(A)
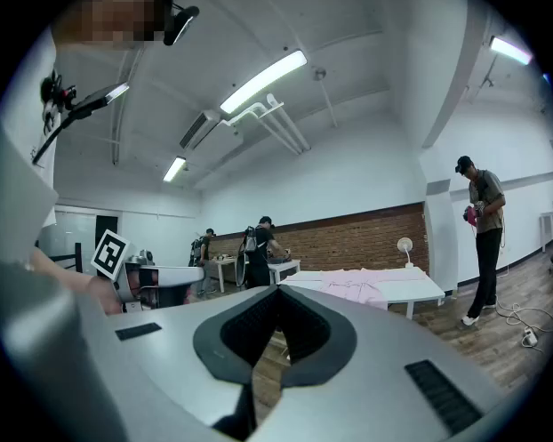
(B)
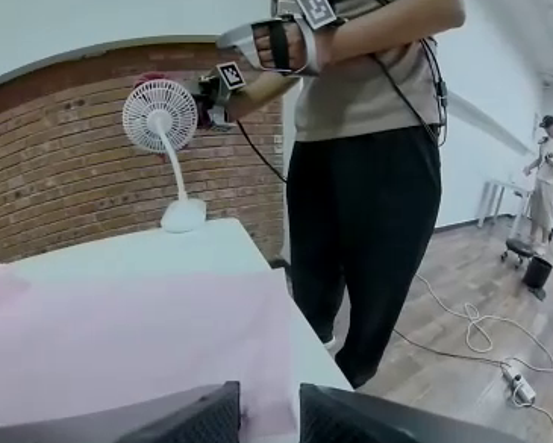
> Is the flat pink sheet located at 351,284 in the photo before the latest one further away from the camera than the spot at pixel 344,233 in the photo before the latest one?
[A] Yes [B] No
[B]
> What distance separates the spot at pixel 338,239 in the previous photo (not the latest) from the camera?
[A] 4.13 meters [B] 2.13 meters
[B]
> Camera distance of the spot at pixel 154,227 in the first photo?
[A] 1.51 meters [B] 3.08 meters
[B]
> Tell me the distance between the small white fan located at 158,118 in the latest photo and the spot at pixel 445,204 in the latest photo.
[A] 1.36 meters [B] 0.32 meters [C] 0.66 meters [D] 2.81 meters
[D]
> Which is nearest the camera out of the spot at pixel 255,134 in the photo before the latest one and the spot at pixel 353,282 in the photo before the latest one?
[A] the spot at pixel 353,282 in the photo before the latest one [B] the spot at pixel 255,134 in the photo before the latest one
[A]
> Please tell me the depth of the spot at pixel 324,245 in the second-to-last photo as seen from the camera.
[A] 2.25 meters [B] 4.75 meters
[A]
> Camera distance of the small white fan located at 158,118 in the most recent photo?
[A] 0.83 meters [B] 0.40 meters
[B]
